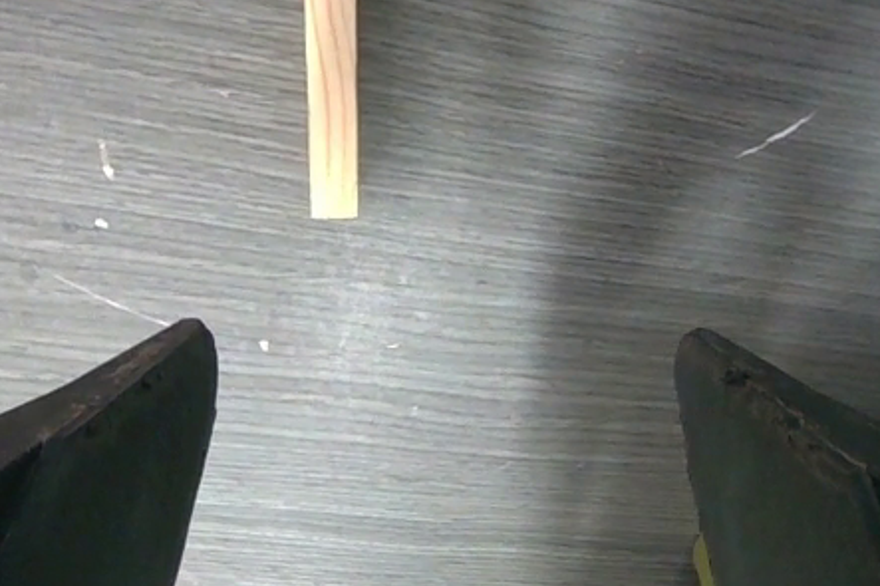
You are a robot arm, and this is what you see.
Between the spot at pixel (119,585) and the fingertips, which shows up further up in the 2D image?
The fingertips are further up in the 2D image.
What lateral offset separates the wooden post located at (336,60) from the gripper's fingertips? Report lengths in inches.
Should be 1 inch left.
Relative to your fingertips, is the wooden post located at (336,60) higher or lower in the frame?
The wooden post located at (336,60) is higher in the frame.
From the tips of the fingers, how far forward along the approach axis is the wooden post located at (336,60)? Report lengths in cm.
Looks like 8 centimetres.
